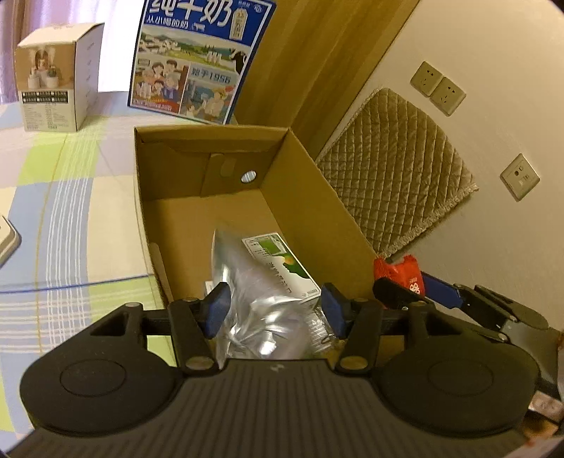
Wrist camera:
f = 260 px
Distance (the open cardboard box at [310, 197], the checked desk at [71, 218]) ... 33 centimeters.
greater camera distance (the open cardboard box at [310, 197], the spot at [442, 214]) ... The spot at [442, 214].
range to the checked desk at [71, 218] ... 28 centimeters.
